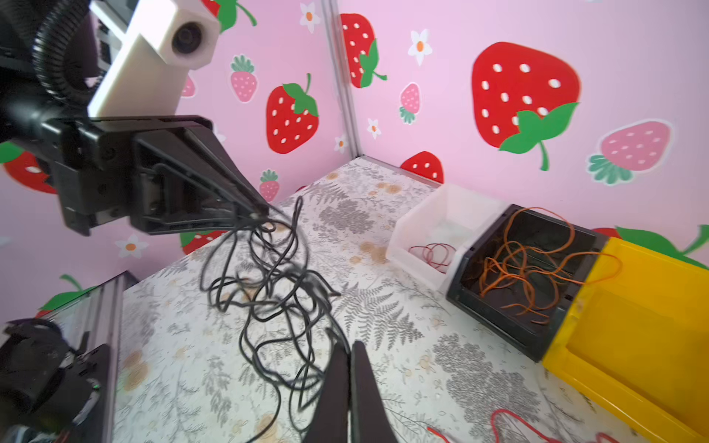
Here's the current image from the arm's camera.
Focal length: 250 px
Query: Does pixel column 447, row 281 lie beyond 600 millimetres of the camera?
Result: no
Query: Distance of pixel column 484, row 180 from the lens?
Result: 55.6 centimetres
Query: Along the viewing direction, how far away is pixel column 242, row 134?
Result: 66.6 centimetres
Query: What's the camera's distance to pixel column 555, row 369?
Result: 26.9 centimetres
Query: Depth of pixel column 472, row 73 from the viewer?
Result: 47.5 centimetres
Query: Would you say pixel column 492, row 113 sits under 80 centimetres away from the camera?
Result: yes
